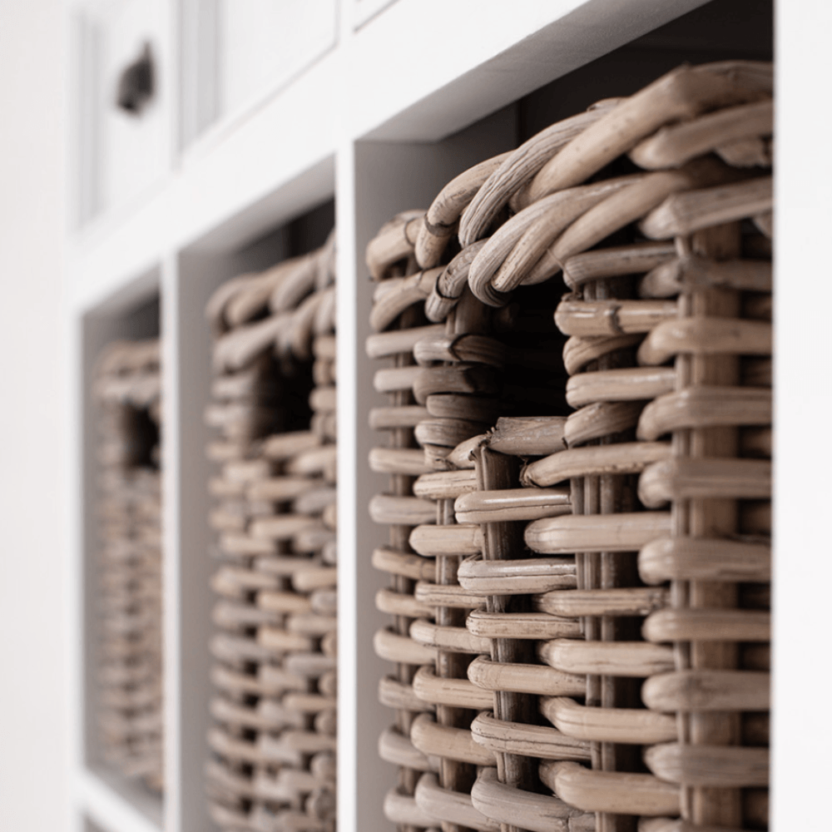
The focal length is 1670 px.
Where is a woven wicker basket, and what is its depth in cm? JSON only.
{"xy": [131, 560], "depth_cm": 95.9}
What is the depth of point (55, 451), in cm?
132.0
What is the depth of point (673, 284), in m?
0.552
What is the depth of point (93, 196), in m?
1.017
